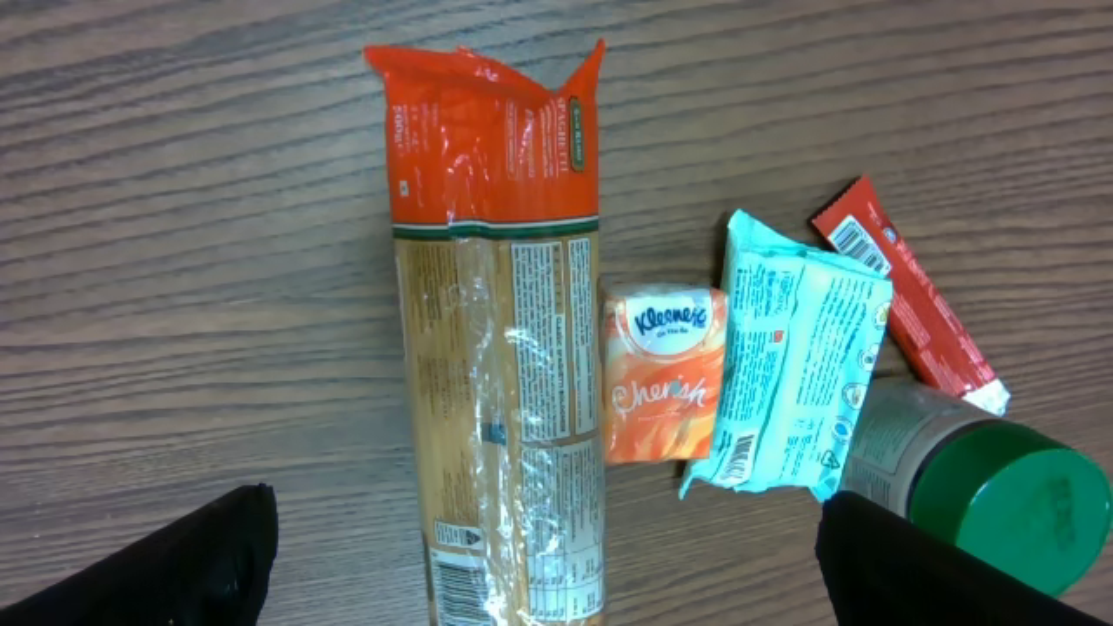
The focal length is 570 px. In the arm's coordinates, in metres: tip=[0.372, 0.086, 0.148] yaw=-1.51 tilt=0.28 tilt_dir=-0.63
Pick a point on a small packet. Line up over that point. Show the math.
Small packet: pixel (663, 319)
Where the gripper would land: (488, 317)
Gap right in the picture ≈ 0.068 m
Gap up in the picture ≈ 0.003 m
Picture right, in the arm's axes = (cos(yaw), sin(yaw)) = (cos(-1.51), sin(-1.51)) = (0.061, -0.998)
Picture up, in the arm's axes = (-sin(yaw), cos(yaw)) = (0.998, 0.061)
Move = gap right × picture right + gap up × picture up = 0.068 × (0.061, -0.998) + 0.003 × (0.998, 0.061) = (0.007, -0.068) m
Goal = tip + move = (0.372, 0.086) + (0.007, -0.068) = (0.379, 0.018) m
Length of the move = √(0.007² + (-0.068)²) = 0.068 m
Lined up before the move (within 0.02 m)? 0.068 ≥ 0.02, so no
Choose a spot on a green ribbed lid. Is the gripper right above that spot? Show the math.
Green ribbed lid: pixel (1011, 498)
Where the gripper would land: (488, 317)
Gap right in the picture ≈ 0.177 m
Gap up in the picture ≈ -0.052 m
Picture right, in the arm's axes = (cos(yaw), sin(yaw)) = (cos(-1.51), sin(-1.51)) = (0.061, -0.998)
Picture up, in the arm's axes = (-sin(yaw), cos(yaw)) = (0.998, 0.061)
Move = gap right × picture right + gap up × picture up = 0.177 × (0.061, -0.998) + (-0.052) × (0.998, 0.061) = (-0.041, -0.180) m
Goal = tip + move = (0.372, 0.086) + (-0.041, -0.180) = (0.331, -0.094) m
Length of the move = √((-0.041)² + (-0.180)²) = 0.185 m
Lined up (within 0.02 m)? 0.185 ≥ 0.02, so no
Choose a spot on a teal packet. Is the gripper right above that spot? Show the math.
Teal packet: pixel (809, 298)
Where the gripper would land: (488, 317)
Gap right in the picture ≈ 0.130 m
Gap up in the picture ≈ 0.011 m
Picture right, in the arm's axes = (cos(yaw), sin(yaw)) = (cos(-1.51), sin(-1.51)) = (0.061, -0.998)
Picture up, in the arm's axes = (-sin(yaw), cos(yaw)) = (0.998, 0.061)
Move = gap right × picture right + gap up × picture up = 0.130 × (0.061, -0.998) + 0.011 × (0.998, 0.061) = (0.019, -0.129) m
Goal = tip + move = (0.372, 0.086) + (0.019, -0.129) = (0.391, -0.043) m
Length of the move = √(0.019² + (-0.129)²) = 0.130 m
Lined up (within 0.02 m)? 0.130 ≥ 0.02, so no
